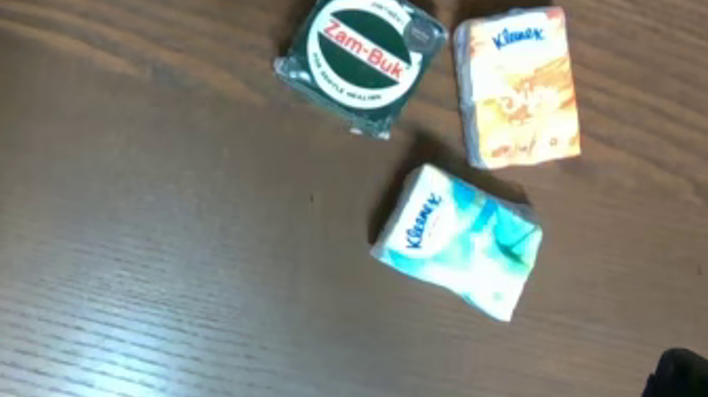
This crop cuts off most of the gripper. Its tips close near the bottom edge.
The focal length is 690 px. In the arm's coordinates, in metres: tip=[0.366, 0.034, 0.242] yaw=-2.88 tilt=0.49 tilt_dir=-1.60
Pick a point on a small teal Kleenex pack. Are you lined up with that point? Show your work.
Small teal Kleenex pack: at (459, 240)
Going straight down, the gripper lands at: (232, 225)
Gap right in the image ≈ 0.104 m
Gap up in the image ≈ -0.004 m
Image right, in the arm's axes = (cos(yaw), sin(yaw)) = (cos(-2.88), sin(-2.88)) = (-0.966, -0.259)
Image up, in the arm's axes = (-sin(yaw), cos(yaw)) = (0.259, -0.966)
Move = gap right × image right + gap up × image up = 0.104 × (-0.966, -0.259) + (-0.004) × (0.259, -0.966) = (-0.101, -0.023) m
New position = tip + move = (0.366, 0.034) + (-0.101, -0.023) = (0.265, 0.011) m
Length of the move = √((-0.101)² + (-0.023)²) = 0.104 m
Lined up (within 0.02 m)? 0.104 ≥ 0.02, so no
